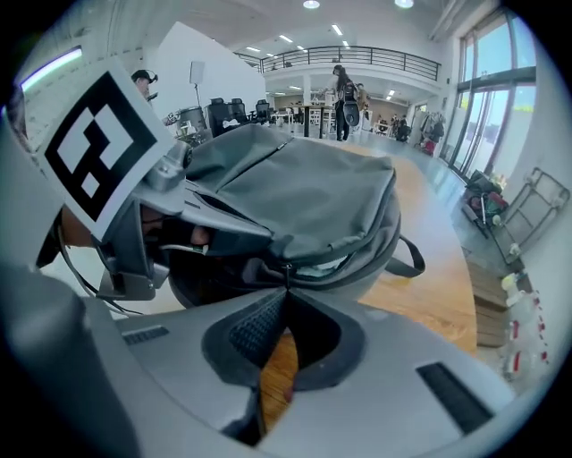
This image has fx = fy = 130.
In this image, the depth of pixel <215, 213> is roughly 10.0 centimeters.
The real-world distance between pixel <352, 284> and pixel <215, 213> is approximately 13.5 centimeters.
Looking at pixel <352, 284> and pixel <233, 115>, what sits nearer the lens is pixel <352, 284>.
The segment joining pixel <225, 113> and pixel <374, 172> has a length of 353.1 centimeters.
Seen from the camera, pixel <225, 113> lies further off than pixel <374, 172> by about 211.7 centimeters.
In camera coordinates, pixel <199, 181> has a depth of 25.7 centimeters.
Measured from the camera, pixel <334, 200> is 17.8 centimeters away.
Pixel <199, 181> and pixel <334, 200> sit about 27.8 centimeters from each other.
